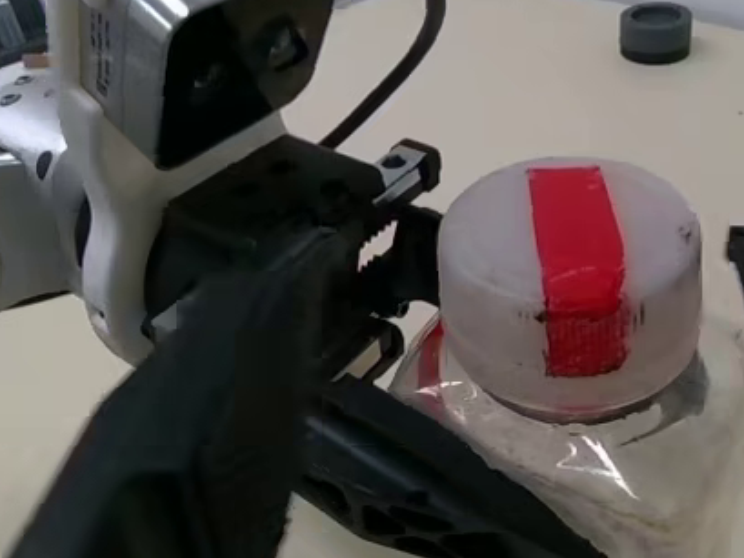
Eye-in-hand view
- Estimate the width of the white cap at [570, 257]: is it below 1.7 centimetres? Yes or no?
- No.
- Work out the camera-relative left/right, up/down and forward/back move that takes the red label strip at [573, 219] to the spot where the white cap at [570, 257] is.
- 0.2 centimetres left, 0.5 centimetres down and 0.7 centimetres back.
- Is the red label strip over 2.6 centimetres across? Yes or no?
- No.
